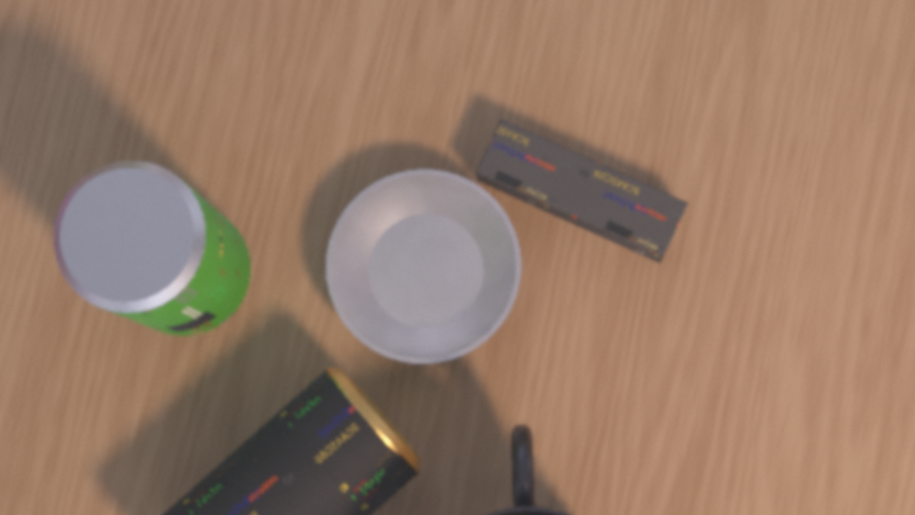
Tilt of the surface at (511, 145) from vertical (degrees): 90
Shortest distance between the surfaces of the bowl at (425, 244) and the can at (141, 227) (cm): 4
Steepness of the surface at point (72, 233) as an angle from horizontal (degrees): 0
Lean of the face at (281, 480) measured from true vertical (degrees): 82
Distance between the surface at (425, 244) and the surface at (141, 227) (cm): 16
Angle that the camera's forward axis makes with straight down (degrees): 8
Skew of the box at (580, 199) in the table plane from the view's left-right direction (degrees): 25
